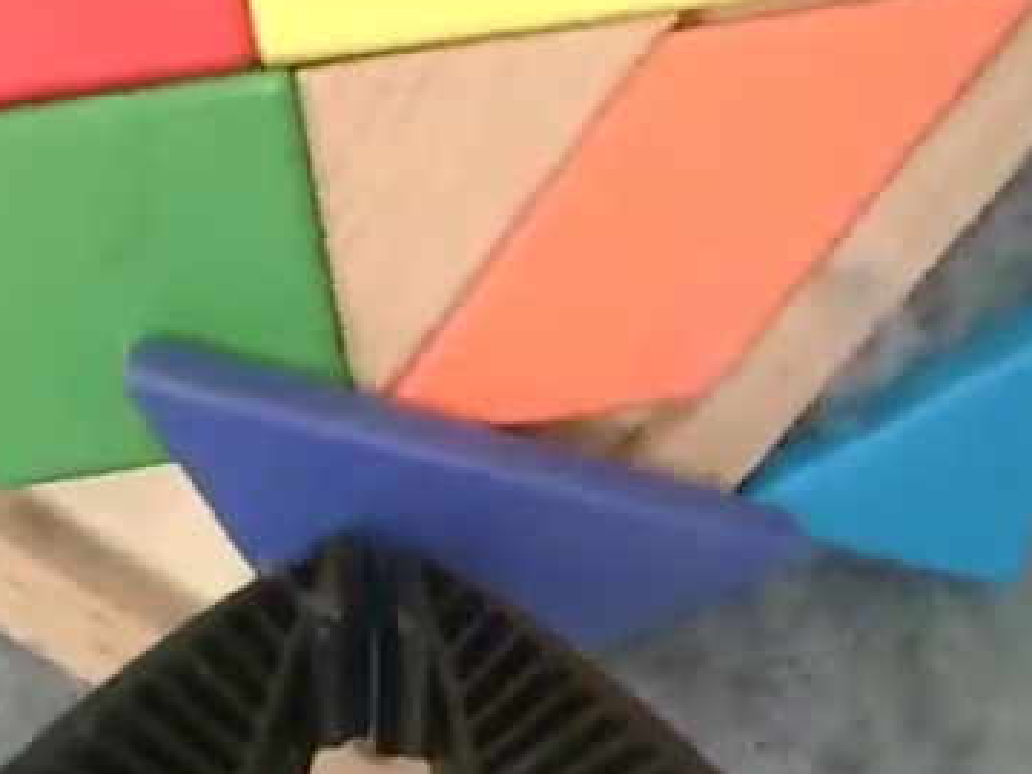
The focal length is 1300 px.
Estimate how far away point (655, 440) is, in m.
0.126
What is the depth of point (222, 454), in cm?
11.7
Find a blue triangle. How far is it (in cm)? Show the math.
Location: (594, 546)
Endpoints: (163, 437), (726, 594)
Span in the image = √((726 − 163)² + (594 − 437)²) = 584 px
Real span ≈ 5.6 cm
Distance from the camera = focal length × real span ÷ span in the image = 1300 × 5.6 ÷ 584 = 12.5 cm
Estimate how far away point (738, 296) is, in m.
0.120
